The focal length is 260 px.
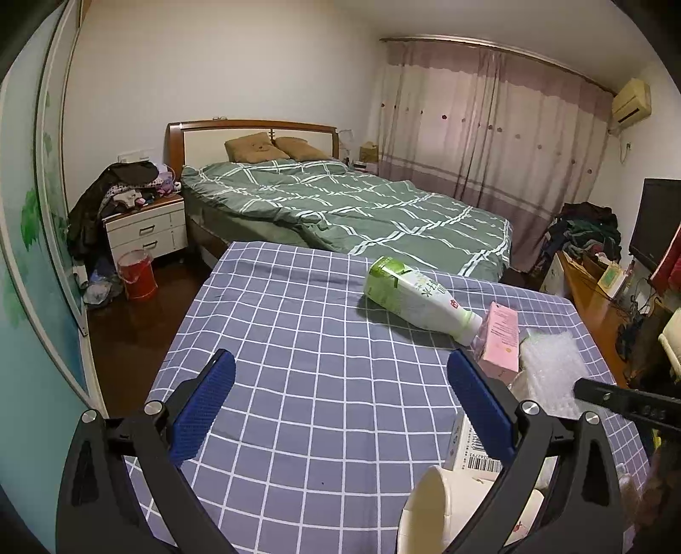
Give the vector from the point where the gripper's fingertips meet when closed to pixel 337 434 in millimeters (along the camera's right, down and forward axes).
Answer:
(0, 84, 48)

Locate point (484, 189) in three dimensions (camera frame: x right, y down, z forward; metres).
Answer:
(1.624, -1.006, 2.446)

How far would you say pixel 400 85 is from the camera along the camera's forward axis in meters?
2.550

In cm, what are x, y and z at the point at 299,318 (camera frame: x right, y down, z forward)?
(-4.3, 4.2, 29.3)

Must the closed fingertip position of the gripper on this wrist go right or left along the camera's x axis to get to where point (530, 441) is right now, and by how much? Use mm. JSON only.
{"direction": "right", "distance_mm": 54}

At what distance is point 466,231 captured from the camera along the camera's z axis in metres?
1.281

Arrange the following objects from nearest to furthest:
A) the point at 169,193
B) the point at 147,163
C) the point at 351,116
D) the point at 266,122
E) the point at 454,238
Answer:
1. the point at 454,238
2. the point at 147,163
3. the point at 169,193
4. the point at 266,122
5. the point at 351,116

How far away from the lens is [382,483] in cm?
14.4

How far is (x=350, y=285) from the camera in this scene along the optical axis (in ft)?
1.153

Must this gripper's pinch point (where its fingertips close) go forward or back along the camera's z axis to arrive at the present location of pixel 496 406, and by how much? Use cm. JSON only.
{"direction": "back", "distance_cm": 6.4}

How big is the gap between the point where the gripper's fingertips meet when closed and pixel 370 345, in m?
0.146

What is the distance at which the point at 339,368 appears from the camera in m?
0.238

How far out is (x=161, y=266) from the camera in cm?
158.6

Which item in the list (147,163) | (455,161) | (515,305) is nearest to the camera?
(515,305)

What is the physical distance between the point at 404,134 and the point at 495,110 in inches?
46.76

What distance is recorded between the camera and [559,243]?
157.1 centimetres

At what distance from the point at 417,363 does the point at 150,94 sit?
2214mm

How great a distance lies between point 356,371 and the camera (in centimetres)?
23.7

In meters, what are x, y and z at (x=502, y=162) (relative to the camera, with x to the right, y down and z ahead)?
(1.781, -1.277, 2.210)

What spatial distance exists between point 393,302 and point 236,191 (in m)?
1.344

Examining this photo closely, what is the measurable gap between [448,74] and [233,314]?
339.4cm

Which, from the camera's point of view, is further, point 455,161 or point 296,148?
point 455,161

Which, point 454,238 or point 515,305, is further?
point 454,238

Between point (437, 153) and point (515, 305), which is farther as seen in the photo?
point (437, 153)

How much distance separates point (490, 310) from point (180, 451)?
1.045ft

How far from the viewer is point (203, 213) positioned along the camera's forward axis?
137.1 cm

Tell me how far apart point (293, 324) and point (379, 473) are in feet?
0.581
